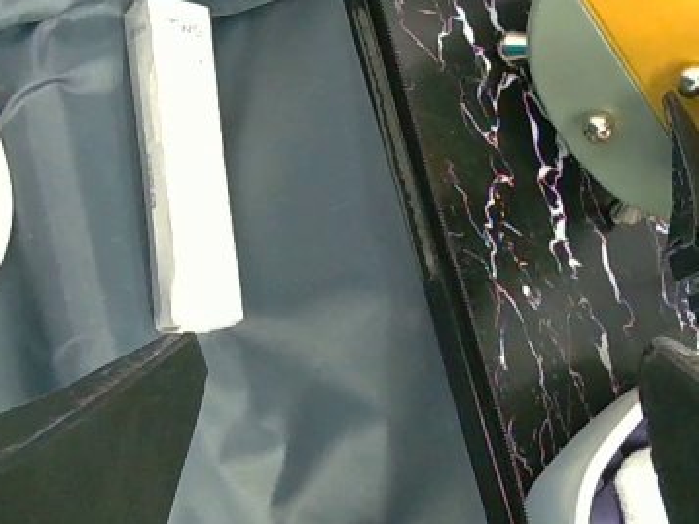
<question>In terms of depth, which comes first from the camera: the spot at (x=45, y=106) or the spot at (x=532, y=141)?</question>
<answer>spot at (x=45, y=106)</answer>
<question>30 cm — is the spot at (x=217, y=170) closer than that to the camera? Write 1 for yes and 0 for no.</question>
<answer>0</answer>
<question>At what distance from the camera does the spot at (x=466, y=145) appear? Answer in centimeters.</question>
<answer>52.4</answer>
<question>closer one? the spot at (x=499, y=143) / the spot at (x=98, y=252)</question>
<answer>spot at (x=98, y=252)</answer>
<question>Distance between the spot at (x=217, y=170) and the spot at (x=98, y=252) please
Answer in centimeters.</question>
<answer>6.8</answer>
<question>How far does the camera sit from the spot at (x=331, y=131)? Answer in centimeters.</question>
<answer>36.7</answer>
